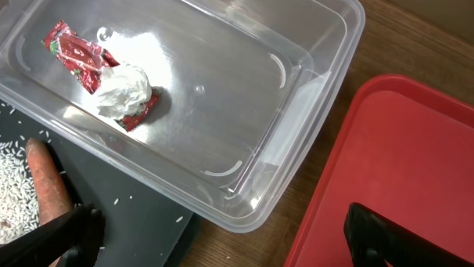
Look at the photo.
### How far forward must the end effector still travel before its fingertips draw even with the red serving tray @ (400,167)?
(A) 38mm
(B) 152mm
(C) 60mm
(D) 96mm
(B) 152mm

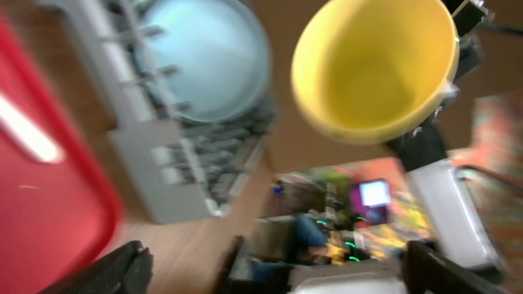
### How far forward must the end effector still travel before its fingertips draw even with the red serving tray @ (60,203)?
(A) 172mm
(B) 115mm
(A) 172mm

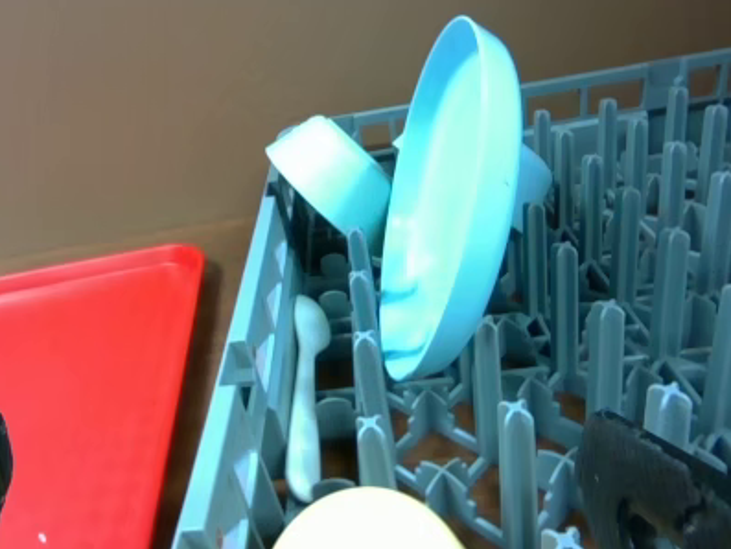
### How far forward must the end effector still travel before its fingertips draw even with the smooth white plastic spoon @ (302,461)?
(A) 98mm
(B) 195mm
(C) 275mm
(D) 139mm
(D) 139mm

